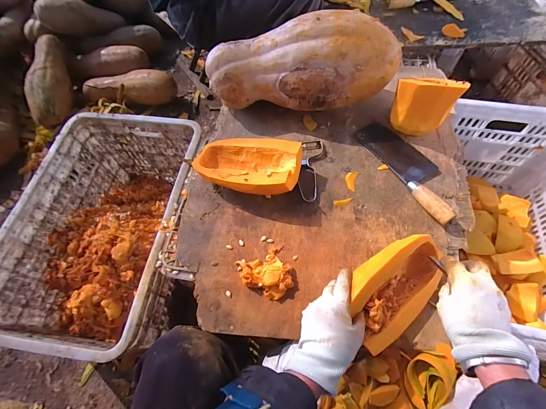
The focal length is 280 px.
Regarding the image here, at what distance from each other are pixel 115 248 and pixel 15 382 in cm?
45.4

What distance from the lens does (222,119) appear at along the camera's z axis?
0.65 metres

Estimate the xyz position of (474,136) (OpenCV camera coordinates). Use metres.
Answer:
(0.533, -0.182, 0.736)

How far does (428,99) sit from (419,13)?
0.45 m

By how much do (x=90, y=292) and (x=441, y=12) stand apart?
1.14m

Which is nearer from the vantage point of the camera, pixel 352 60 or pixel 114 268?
pixel 352 60

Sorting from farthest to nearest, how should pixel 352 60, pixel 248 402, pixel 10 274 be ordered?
pixel 10 274 → pixel 352 60 → pixel 248 402

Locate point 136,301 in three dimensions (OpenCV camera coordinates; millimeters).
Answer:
(-238, 169, 483)

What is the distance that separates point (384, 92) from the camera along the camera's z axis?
0.66 metres

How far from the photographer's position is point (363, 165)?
576 mm

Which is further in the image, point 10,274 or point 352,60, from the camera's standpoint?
point 10,274

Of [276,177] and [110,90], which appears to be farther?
[110,90]

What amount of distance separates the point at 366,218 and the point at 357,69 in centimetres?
28.6

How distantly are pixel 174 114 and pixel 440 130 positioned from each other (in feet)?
2.90

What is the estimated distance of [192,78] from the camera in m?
1.12

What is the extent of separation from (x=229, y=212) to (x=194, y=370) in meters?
0.28

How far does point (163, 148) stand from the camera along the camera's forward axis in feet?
2.53

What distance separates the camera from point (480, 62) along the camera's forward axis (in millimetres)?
1073

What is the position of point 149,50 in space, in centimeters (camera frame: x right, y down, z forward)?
(-50.0, -62.5, 112.6)

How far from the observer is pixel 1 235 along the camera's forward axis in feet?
1.84

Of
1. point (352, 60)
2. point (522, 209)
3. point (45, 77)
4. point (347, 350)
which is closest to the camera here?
point (347, 350)

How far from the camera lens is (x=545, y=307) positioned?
67.0 cm

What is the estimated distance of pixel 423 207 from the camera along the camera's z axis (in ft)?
1.68
